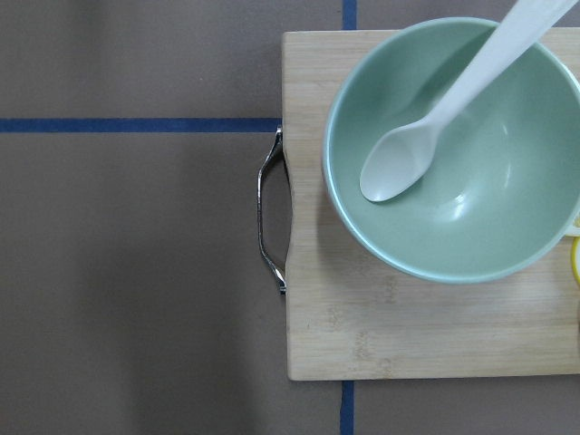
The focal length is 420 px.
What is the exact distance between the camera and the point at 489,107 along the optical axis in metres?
0.248

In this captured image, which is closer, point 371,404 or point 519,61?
point 519,61

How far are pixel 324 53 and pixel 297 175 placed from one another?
84 mm

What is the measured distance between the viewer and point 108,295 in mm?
305

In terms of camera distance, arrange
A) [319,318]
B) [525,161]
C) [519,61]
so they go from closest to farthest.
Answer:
[519,61] < [525,161] < [319,318]

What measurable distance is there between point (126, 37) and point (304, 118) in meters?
0.140

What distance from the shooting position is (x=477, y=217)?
255mm

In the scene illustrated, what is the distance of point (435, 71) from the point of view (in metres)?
0.244

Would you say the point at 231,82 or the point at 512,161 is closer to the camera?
the point at 512,161

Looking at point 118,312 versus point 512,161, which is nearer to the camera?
point 512,161

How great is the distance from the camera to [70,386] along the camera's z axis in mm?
307

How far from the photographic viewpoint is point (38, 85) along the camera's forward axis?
0.979 feet

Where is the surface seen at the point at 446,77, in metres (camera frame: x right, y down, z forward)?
(0.092, -0.082, 0.248)

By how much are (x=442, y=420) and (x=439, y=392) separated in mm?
21

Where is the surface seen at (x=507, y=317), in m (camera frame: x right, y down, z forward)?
(0.151, 0.071, 0.291)

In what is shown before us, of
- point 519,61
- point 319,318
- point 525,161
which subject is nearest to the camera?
point 519,61

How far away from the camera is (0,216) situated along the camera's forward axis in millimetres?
302

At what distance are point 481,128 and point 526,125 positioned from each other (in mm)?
25

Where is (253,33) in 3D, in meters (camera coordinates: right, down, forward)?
(-0.027, -0.130, 0.298)

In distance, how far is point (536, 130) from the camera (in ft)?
0.776

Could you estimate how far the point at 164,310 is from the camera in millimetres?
305

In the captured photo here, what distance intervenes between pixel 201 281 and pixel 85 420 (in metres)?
0.135

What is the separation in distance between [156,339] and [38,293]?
9.2 cm
